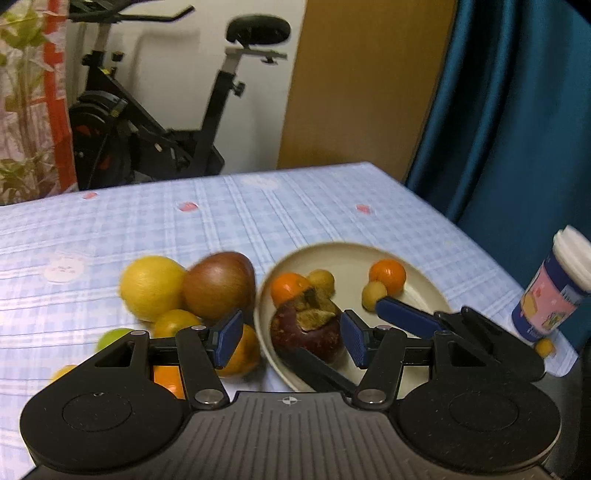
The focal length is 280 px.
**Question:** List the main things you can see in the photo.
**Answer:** Fruit, a plate, a checked tablecloth, a tub, an exercise bike, a curtain and a gripper.

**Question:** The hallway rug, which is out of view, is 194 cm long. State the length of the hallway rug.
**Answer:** The hallway rug is 194 cm long.

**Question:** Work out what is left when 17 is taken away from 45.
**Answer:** 28

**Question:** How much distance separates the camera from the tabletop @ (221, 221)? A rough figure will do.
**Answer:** approximately 0.33 meters

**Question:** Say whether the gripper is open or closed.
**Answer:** The gripper is open, with its two sides spread apart.

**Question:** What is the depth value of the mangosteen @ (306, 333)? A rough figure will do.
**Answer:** approximately 0.17 meters

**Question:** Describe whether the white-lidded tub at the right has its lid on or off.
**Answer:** The tub has its white lid on.

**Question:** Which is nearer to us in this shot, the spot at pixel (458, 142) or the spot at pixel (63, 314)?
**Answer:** the spot at pixel (63, 314)

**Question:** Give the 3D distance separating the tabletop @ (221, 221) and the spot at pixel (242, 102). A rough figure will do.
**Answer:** approximately 0.96 meters

